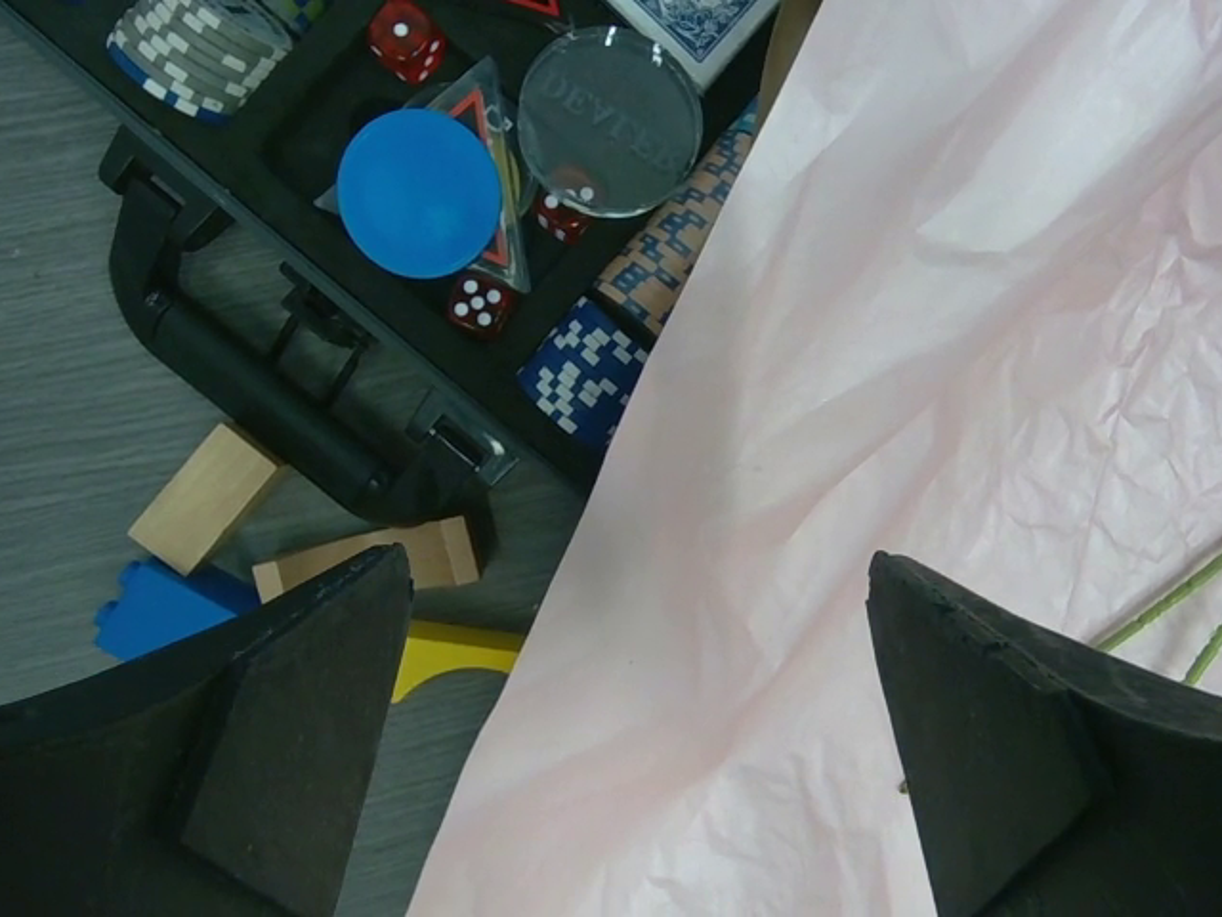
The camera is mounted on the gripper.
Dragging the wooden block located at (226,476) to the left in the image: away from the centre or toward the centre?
Away from the centre.
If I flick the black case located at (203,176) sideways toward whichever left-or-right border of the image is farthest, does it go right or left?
Right.
